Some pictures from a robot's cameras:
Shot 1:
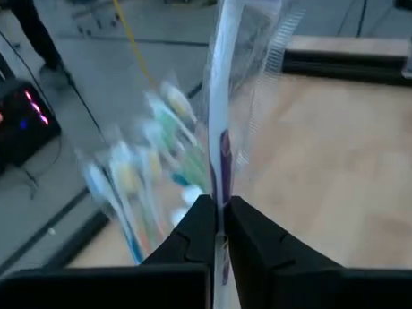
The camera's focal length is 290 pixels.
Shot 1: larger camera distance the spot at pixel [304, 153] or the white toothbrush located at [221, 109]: The spot at pixel [304, 153]
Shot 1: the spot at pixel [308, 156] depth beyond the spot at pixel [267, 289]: 37.4 cm
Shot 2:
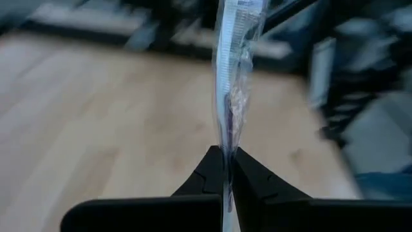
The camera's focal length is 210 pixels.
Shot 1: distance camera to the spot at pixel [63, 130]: 234.3 cm
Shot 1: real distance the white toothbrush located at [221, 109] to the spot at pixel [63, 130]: 254.1 cm
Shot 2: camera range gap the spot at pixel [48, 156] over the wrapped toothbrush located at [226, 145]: 17.4 cm
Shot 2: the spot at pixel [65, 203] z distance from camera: 23.8 cm
